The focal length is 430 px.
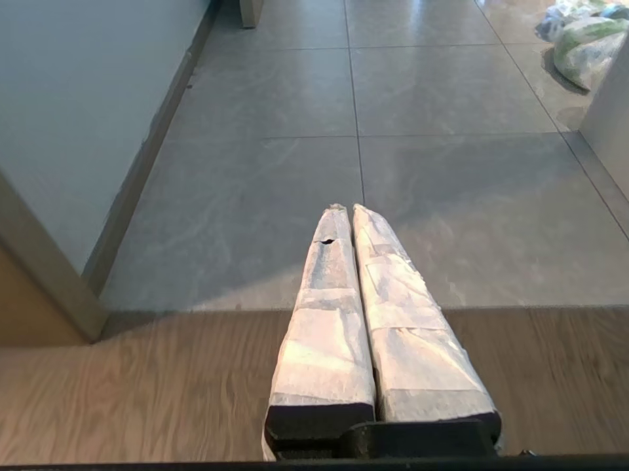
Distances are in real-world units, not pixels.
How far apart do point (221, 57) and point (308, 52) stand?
13.46 inches

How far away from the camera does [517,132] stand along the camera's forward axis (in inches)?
50.75

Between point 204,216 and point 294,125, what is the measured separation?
0.455 meters

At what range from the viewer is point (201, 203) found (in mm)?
1110

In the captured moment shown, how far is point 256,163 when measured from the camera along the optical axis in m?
1.218

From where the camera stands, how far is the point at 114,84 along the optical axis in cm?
102.1

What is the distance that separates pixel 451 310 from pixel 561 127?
79.7cm

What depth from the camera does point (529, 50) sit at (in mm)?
1653

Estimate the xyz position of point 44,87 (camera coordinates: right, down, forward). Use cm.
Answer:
(-48.6, -26.7, 76.1)

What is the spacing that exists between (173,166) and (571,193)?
3.526 feet

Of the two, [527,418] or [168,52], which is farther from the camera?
[168,52]

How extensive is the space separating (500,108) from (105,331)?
4.262 feet

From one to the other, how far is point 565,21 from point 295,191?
1.336 m

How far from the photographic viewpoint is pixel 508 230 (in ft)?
3.344

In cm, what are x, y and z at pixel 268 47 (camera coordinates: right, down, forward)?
(-18.9, -76.5, 173.8)

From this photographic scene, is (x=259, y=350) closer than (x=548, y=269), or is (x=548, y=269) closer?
(x=259, y=350)

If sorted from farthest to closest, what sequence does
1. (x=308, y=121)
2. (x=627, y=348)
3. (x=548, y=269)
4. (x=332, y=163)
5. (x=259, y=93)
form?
(x=259, y=93) → (x=308, y=121) → (x=332, y=163) → (x=548, y=269) → (x=627, y=348)

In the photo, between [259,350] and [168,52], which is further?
[168,52]

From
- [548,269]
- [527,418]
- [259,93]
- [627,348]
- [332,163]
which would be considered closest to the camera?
[527,418]

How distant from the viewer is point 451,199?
1099mm

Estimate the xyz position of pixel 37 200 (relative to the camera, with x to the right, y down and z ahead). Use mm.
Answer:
(-488, -61, 742)

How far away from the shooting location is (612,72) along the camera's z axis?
1.117 meters

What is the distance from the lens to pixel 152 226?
1.056 m
